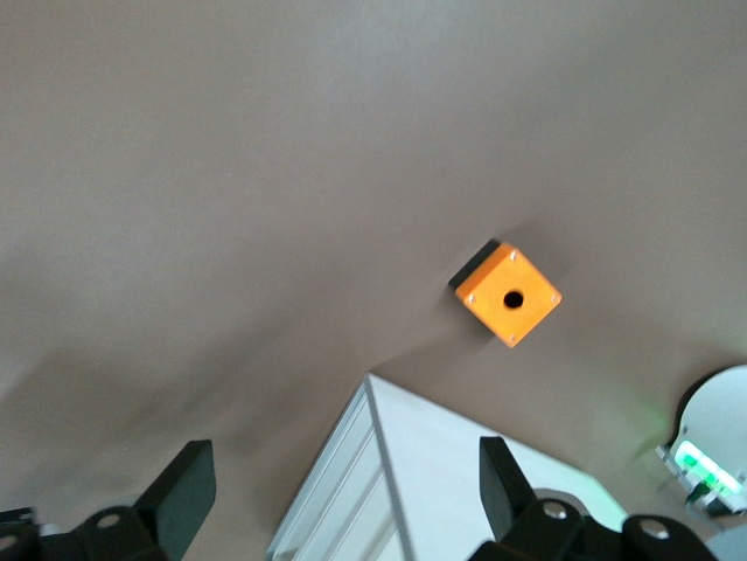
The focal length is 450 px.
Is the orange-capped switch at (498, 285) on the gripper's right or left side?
Right!
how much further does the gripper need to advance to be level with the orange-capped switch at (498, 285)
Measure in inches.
That'd be 11.4 inches.
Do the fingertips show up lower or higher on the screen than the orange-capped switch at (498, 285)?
The fingertips are lower in the photo.
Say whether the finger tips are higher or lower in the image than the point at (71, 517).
In the image, the finger tips appear higher than the point at (71, 517).
